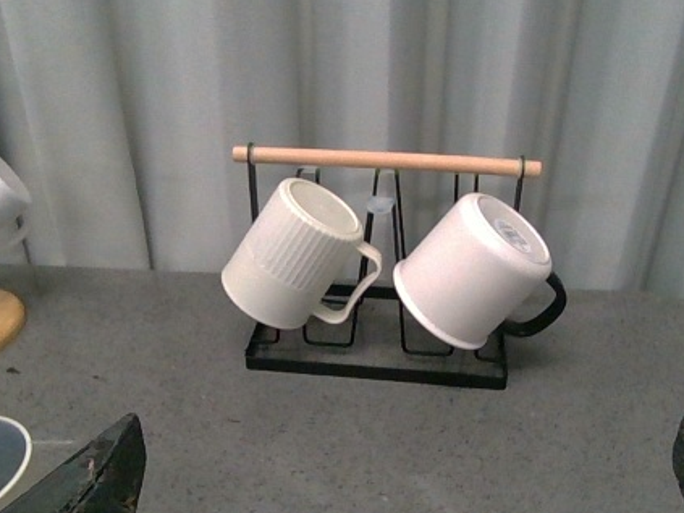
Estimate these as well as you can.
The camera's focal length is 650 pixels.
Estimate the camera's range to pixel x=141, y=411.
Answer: Approx. 51.2 cm.
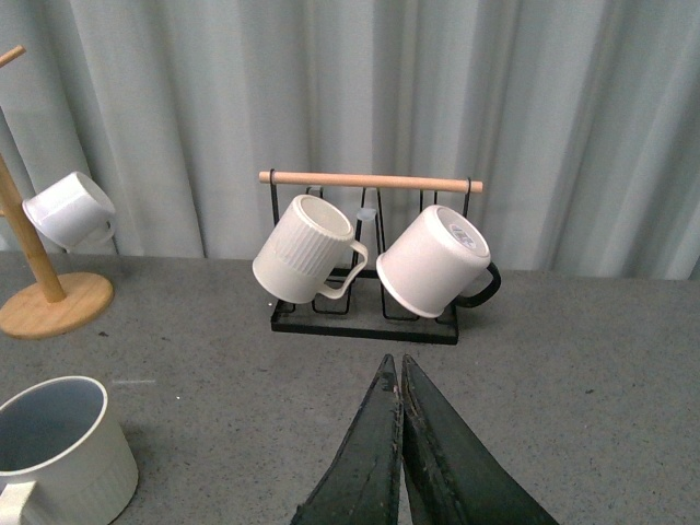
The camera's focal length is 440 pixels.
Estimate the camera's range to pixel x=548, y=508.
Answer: Approx. 34.5 cm.
